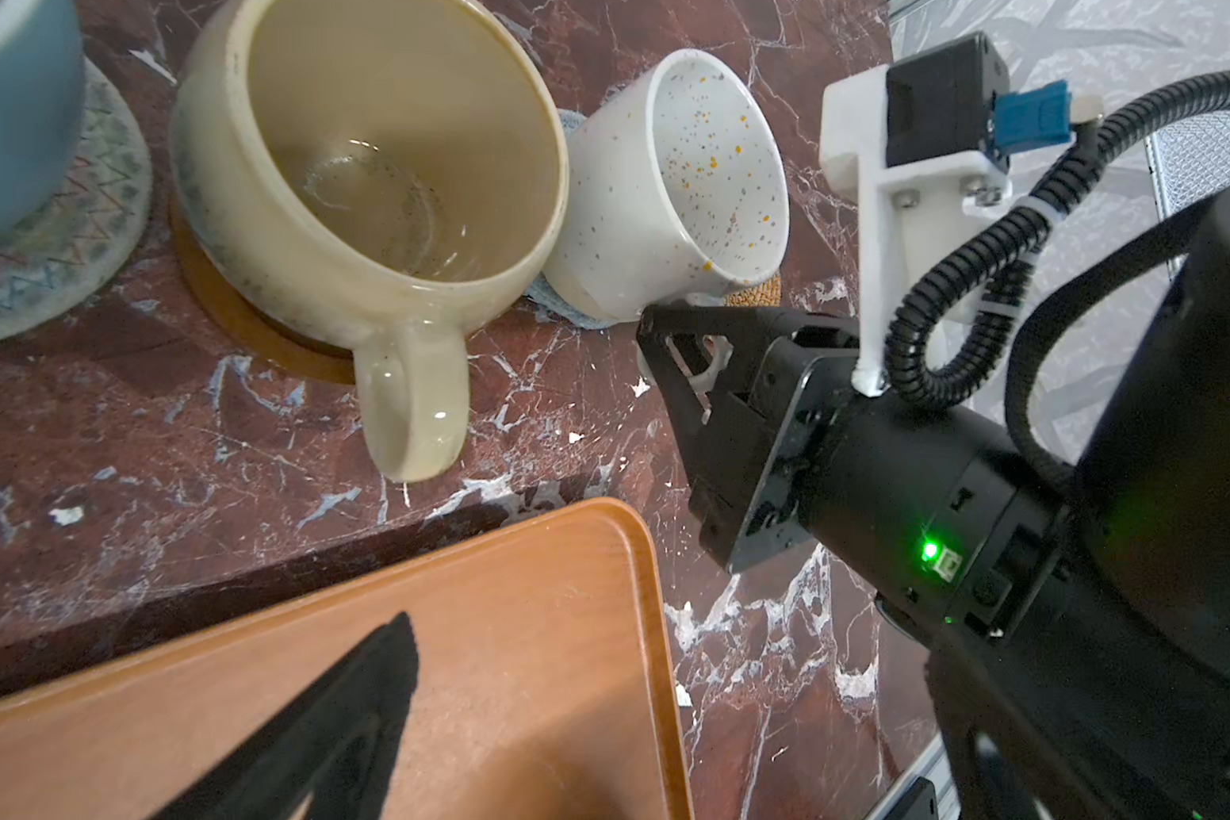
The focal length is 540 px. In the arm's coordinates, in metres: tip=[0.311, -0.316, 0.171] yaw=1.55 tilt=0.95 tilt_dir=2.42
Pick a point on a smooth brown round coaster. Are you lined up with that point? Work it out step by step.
Smooth brown round coaster: pixel (310, 359)
Going straight down, the gripper lands at: (402, 561)
Error right in the picture ≈ -0.035 m
Error up in the picture ≈ 0.068 m
Picture right, in the arm's axes = (cos(yaw), sin(yaw)) = (cos(1.55), sin(1.55)) = (0.021, 1.000)
Picture up, in the arm's axes = (-sin(yaw), cos(yaw)) = (-1.000, 0.021)
Move = error right * picture right + error up * picture up = -0.035 * (0.021, 1.000) + 0.068 * (-1.000, 0.021) = (-0.069, -0.034) m
New position = tip + move = (0.311, -0.316) + (-0.069, -0.034) = (0.242, -0.350) m
Distance to move = sqrt((-0.069)^2 + (-0.034)^2) = 0.077 m
Lined up (within 0.02 m)? 0.077 >= 0.02, so no
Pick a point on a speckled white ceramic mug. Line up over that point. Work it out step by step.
Speckled white ceramic mug: pixel (675, 227)
Going straight down, the gripper lands at: (402, 561)
Error right in the picture ≈ 0.051 m
Error up in the picture ≈ 0.109 m
Picture right, in the arm's axes = (cos(yaw), sin(yaw)) = (cos(1.55), sin(1.55)) = (0.021, 1.000)
Picture up, in the arm's axes = (-sin(yaw), cos(yaw)) = (-1.000, 0.021)
Move = error right * picture right + error up * picture up = 0.051 * (0.021, 1.000) + 0.109 * (-1.000, 0.021) = (-0.108, 0.053) m
New position = tip + move = (0.311, -0.316) + (-0.108, 0.053) = (0.203, -0.263) m
Distance to move = sqrt((-0.108)^2 + 0.053^2) = 0.120 m
Lined up already (within 0.02 m)? 0.120 >= 0.02, so no
